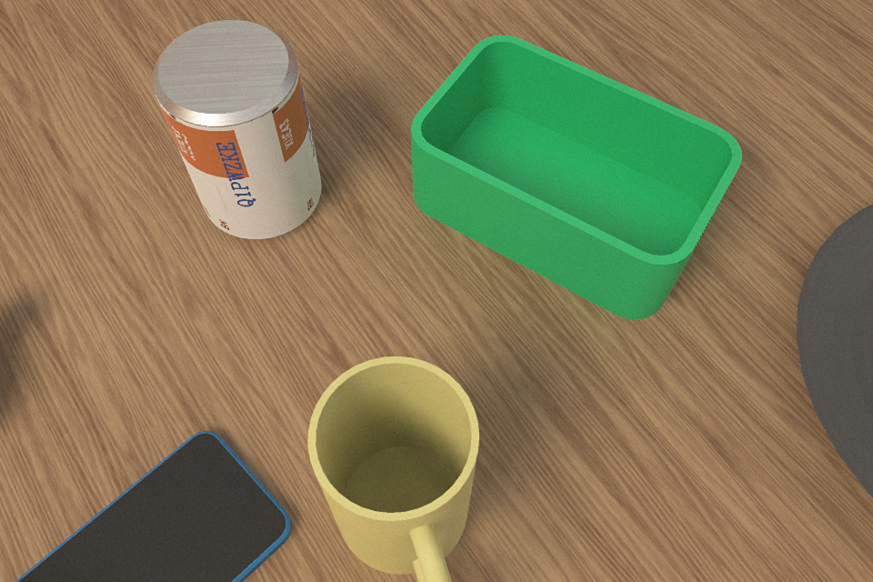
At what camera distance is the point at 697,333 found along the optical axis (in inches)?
17.77

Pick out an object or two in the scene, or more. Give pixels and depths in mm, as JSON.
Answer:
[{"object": "bin", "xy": [572, 166], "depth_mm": 506}]

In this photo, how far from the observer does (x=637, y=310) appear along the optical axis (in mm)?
446

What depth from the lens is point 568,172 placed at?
0.504 metres

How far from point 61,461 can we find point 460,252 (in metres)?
0.247

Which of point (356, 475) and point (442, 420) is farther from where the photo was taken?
point (356, 475)

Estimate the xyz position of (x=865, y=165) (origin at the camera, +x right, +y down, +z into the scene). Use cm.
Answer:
(27.8, -8.1, 51.2)

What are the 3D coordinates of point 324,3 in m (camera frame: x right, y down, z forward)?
(-0.083, -0.213, 0.583)

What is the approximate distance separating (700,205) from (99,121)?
1.296ft

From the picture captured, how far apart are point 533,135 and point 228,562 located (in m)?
0.317

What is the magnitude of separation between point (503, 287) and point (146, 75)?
0.294 m

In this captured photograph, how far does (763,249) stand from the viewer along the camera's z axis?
480mm

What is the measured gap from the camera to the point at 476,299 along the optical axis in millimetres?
461

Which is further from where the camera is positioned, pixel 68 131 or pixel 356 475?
pixel 68 131

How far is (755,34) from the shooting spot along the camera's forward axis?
571 millimetres

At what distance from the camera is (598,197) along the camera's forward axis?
19.45 inches

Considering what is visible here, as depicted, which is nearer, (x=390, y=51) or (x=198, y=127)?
(x=198, y=127)

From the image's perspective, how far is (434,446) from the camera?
0.398 meters
